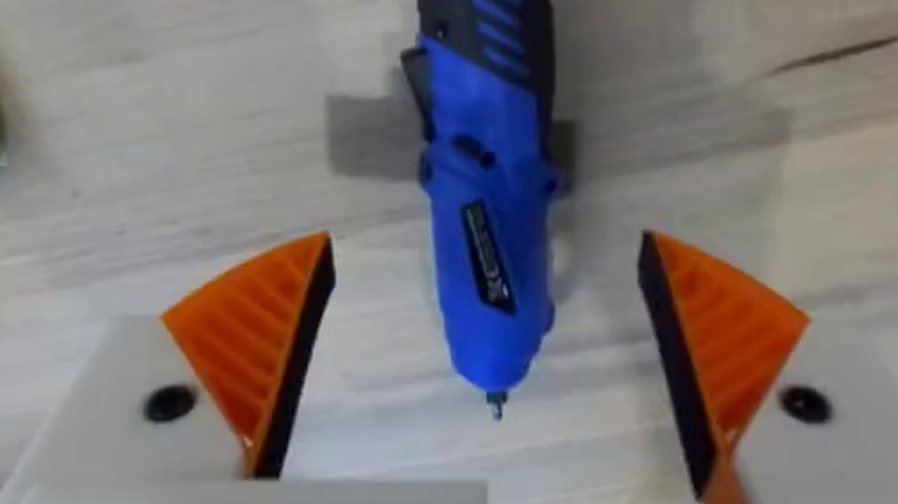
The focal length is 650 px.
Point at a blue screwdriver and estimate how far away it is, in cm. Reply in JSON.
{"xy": [478, 63], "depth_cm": 22.5}
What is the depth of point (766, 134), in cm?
27.5
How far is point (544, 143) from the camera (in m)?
0.245
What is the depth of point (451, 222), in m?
0.249
